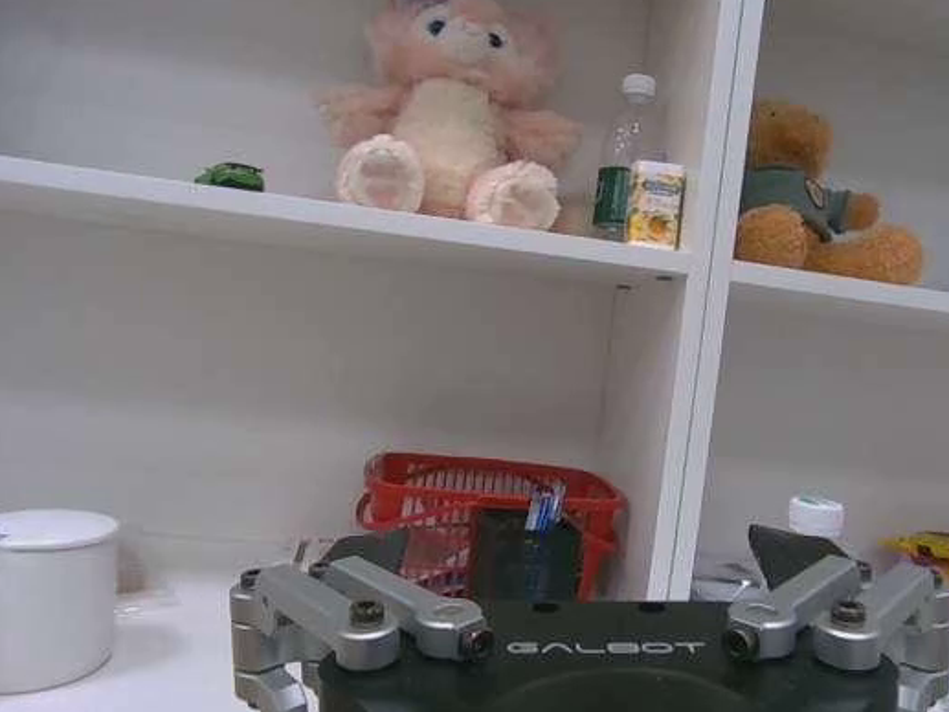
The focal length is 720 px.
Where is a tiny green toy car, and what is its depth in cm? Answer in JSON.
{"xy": [230, 175], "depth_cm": 55.7}
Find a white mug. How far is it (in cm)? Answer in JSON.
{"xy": [39, 597], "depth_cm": 44.8}
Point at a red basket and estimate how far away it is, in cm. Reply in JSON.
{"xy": [489, 496], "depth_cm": 63.5}
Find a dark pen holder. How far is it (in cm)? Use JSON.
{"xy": [524, 551], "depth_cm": 56.5}
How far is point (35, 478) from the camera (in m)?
0.75
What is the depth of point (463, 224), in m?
0.57
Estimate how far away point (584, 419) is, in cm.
84.5
